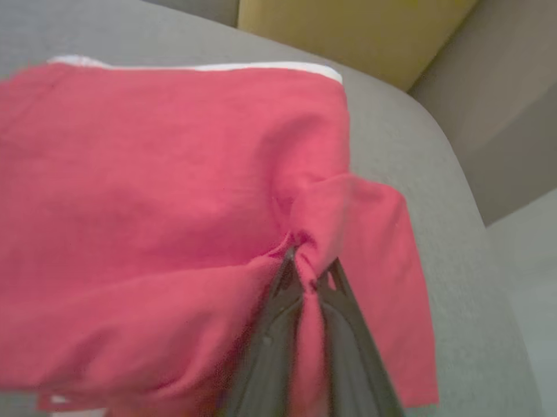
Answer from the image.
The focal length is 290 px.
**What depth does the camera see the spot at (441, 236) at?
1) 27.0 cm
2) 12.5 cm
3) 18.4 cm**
1) 27.0 cm

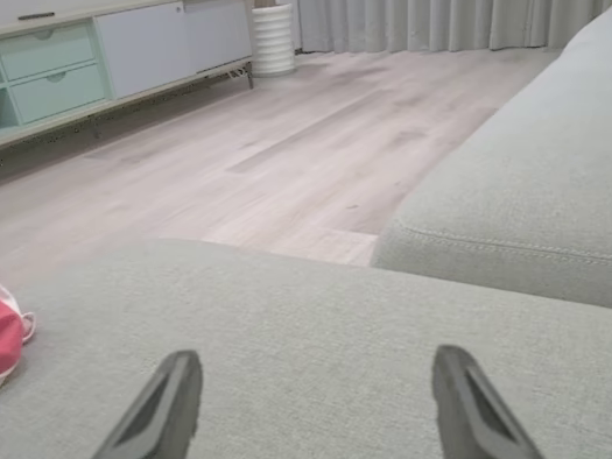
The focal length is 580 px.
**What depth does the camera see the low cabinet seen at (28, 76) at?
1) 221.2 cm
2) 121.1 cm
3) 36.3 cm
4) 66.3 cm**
1) 221.2 cm

